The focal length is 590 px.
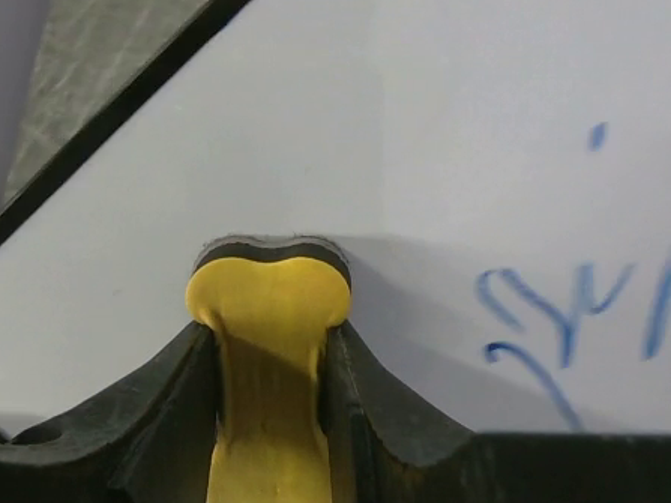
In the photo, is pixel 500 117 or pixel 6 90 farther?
pixel 6 90

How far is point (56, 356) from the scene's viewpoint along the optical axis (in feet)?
0.495

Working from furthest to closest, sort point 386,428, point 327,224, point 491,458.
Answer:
point 327,224
point 386,428
point 491,458

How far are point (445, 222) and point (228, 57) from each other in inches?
2.51

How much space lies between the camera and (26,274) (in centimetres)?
14.4

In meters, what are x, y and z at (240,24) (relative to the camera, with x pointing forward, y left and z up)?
(0.129, 0.021, 0.050)

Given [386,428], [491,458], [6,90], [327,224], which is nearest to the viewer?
[491,458]

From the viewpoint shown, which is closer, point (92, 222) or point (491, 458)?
point (491, 458)

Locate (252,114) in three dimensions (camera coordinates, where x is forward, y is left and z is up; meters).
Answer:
(0.135, 0.019, 0.031)

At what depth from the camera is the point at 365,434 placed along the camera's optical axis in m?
0.078

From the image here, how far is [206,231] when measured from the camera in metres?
0.143

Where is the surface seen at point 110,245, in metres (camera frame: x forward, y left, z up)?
(0.143, 0.056, 0.002)

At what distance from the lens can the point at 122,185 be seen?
0.455ft

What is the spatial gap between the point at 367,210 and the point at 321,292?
27 millimetres

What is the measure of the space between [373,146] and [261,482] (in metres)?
0.084

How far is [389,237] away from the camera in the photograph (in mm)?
146

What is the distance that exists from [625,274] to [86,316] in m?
0.136

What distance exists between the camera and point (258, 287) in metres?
0.126

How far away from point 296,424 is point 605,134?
9.7 cm

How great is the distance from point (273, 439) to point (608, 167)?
0.101 metres

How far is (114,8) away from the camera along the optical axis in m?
0.482

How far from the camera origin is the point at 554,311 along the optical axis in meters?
0.153

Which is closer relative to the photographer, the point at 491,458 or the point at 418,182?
the point at 491,458
